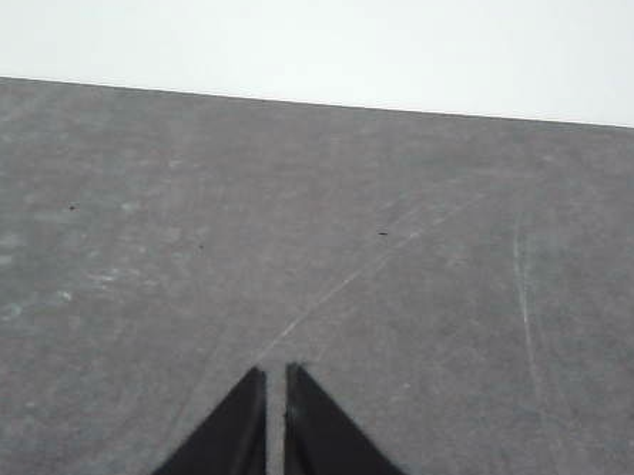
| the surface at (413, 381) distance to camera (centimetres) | 33.4 |
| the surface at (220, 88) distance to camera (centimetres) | 71.0 |
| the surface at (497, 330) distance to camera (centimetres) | 38.1 |
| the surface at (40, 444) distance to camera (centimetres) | 27.2 |
